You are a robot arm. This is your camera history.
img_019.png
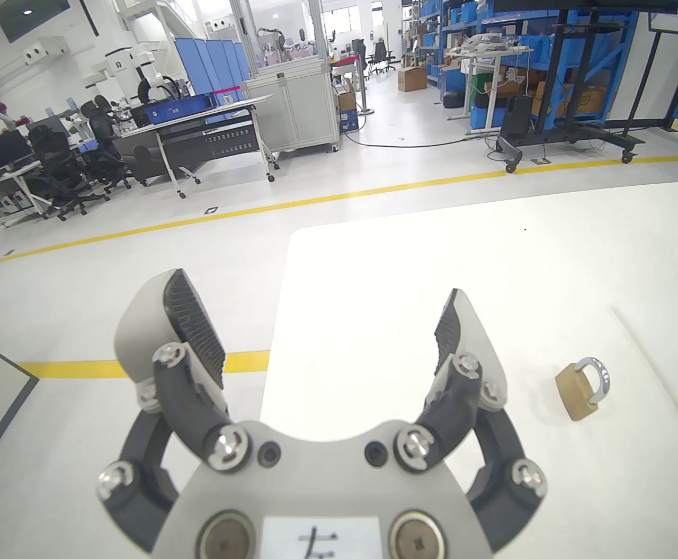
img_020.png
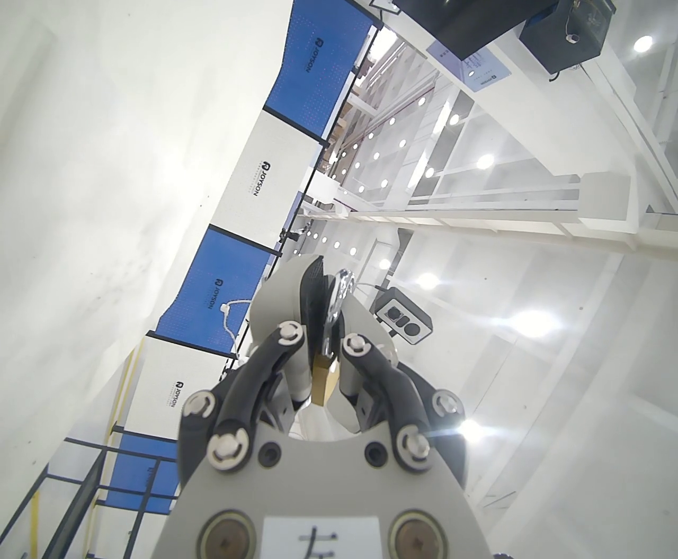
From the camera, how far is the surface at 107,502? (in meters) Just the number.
3.76

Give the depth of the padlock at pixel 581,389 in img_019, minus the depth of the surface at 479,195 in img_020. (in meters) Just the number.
-7.45

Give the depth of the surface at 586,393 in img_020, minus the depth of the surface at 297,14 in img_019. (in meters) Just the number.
1.79

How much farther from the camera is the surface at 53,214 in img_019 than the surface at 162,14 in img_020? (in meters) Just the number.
3.04

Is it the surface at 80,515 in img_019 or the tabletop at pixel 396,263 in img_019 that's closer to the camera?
tabletop at pixel 396,263 in img_019

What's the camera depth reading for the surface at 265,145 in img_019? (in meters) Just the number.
2.96

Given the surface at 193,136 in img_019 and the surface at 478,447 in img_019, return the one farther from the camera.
surface at 193,136 in img_019

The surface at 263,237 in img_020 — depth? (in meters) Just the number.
3.13

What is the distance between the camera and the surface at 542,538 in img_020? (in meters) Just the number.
4.21

